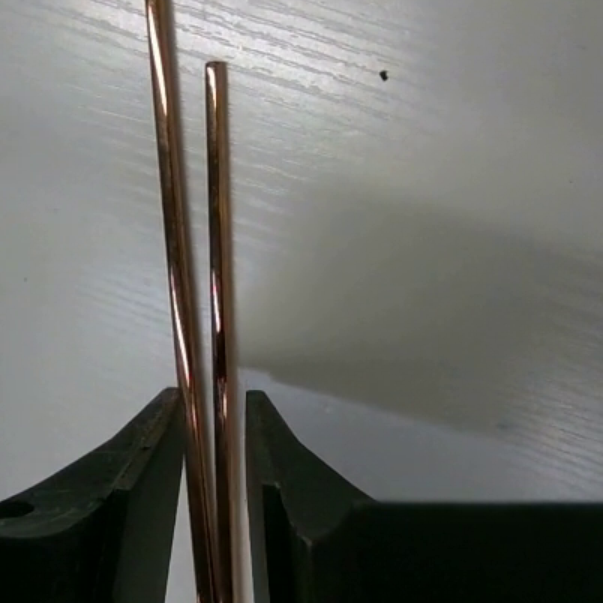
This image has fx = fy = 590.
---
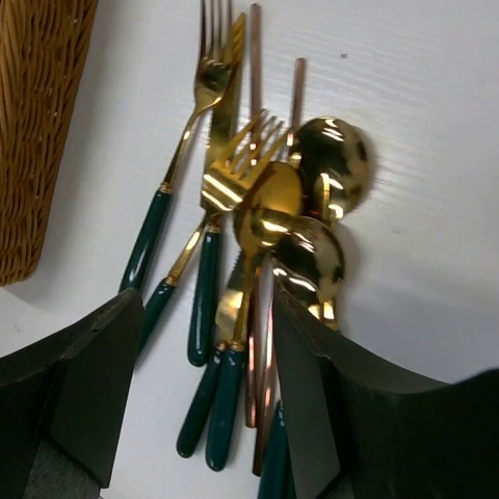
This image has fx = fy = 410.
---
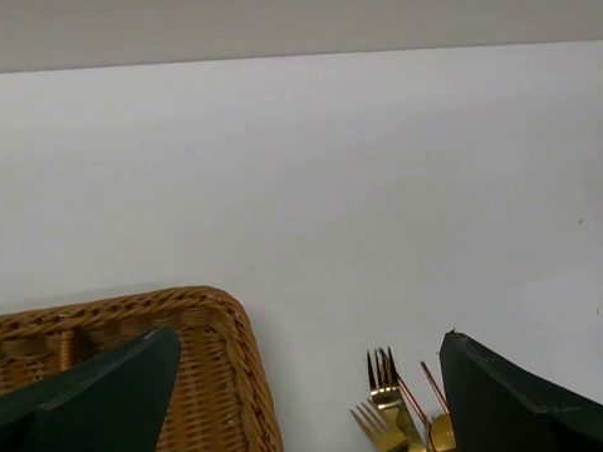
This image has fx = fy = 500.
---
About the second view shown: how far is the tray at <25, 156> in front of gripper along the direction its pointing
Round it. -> About 5in.
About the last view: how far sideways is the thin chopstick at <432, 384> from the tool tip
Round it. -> Right: 4in.
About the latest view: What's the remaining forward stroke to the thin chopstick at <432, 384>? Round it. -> About 5in.
